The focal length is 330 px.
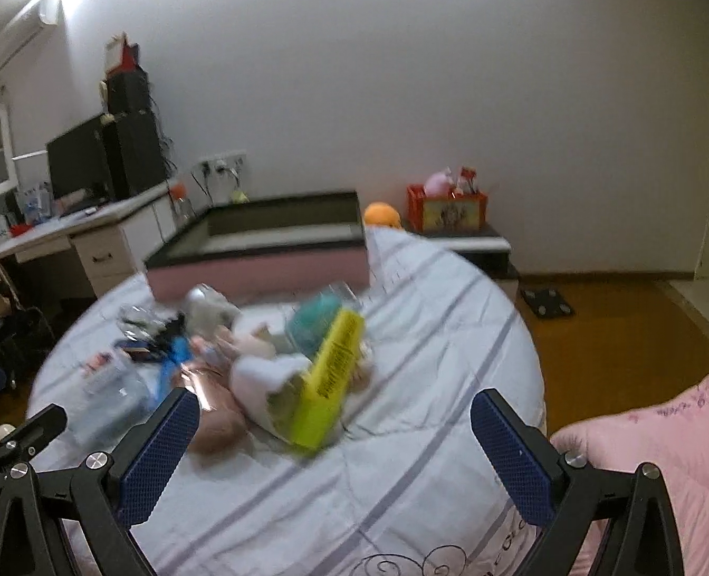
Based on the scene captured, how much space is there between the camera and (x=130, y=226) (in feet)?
3.279

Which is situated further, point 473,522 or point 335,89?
point 335,89

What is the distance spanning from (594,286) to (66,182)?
3088 millimetres

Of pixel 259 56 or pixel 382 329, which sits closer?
pixel 382 329

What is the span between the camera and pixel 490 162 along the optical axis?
4.510 ft

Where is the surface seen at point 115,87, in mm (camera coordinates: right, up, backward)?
(-965, 854, -878)

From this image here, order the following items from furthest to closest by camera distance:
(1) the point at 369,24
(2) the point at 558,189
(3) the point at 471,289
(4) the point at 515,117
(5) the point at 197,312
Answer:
1. (2) the point at 558,189
2. (4) the point at 515,117
3. (1) the point at 369,24
4. (3) the point at 471,289
5. (5) the point at 197,312

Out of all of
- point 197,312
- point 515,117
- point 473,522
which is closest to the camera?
point 473,522

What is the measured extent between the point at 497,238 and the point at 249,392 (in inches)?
50.10

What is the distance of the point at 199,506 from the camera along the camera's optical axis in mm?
144

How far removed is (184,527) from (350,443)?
11.8 centimetres

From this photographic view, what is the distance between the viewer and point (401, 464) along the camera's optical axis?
17.1cm

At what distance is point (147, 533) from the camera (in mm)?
120

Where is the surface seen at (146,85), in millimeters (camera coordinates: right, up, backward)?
(-913, 933, -1033)

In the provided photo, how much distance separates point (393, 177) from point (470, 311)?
1232mm

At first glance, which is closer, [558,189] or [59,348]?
[59,348]

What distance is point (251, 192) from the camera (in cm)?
143.4

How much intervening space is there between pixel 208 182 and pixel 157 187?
0.838 feet

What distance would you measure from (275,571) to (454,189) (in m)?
1.431

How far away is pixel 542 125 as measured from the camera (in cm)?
126.5

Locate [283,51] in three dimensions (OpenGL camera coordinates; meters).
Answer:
(-0.285, 1.031, -1.112)

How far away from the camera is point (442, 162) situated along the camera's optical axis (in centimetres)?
138.3

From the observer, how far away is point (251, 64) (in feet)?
3.709
